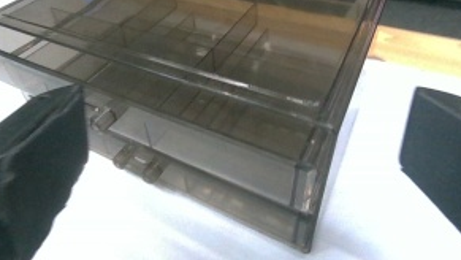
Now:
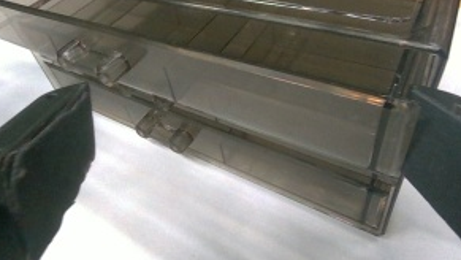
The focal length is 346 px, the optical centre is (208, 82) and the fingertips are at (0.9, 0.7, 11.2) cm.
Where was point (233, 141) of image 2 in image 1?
[195, 175]
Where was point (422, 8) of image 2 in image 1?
[329, 94]
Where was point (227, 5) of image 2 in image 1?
[188, 77]
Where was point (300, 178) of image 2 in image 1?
[247, 207]
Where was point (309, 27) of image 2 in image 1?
[247, 102]
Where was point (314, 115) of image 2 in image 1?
[254, 167]
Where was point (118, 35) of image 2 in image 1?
[107, 95]
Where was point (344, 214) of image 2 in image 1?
[280, 236]
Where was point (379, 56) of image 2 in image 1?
[298, 127]
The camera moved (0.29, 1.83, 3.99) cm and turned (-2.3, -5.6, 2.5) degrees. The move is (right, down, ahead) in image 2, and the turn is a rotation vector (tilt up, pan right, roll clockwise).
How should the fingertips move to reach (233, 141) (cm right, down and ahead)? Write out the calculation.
Same point in image 1: (195, 175)
Lens distortion: small
With the camera's turn undone = (195, 175) rotated by (2.3, 5.6, -2.5) degrees = (233, 160)
Parallax in y = 160 - 141 = 19 px
Pixels from centre = 160 - 82 = 78 px
Depth = (focal length * move down - pixels from centre * move ahead) / parallax = (346 * 1.83 - 78 * 3.99) / 19 = (633.18 - 311.22) / 19 = 321.96 / 19 = 16.9 cm
Right of the camera = (x - centre x) * depth / focal length = (233 - 208) * 16.9 / 346 = 1.2 cm
Down from the camera = (y - centre y) * depth / focal length = (141 - 82) * 16.9 / 346 = 2.9 cm
Offset = (right, down, depth) - fingertips = (1.2, 2.9, 16.9) - (0.9, 0.7, 11.2) = (0.3, 2.2, 5.7) cm
Is that point where the fingertips would close? no
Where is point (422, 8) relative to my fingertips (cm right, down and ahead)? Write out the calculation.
Same point in image 1: (329, 94)
Lens distortion: small
With the camera's turn undone = (329, 94) rotated by (2.3, 5.6, -2.5) degrees = (369, 74)
Parallax in y = 74 - 8 = 66 px
Pixels from centre = 74 - 82 = -8 px
Depth = (focal length * move down - pixels from centre * move ahead) / parallax = (346 * 1.83 - (-8) * 3.99) / 66 = (633.18 - (-31.92)) / 66 = 665.1 / 66 = 10.1 cm
Right of the camera = (x - centre x) * depth / focal length = (422 - 208) * 10.1 / 346 = 6.2 cm
Down from the camera = (y - centre y) * depth / focal length = (8 - 82) * 10.1 / 346 = -2.2 cm
Offset = (right, down, depth) - fingertips = (6.2, -2.2, 10.1) - (0.9, 0.7, 11.2) = (5.3, -2.9, -1.1) cm
Is that point where the fingertips would close? no
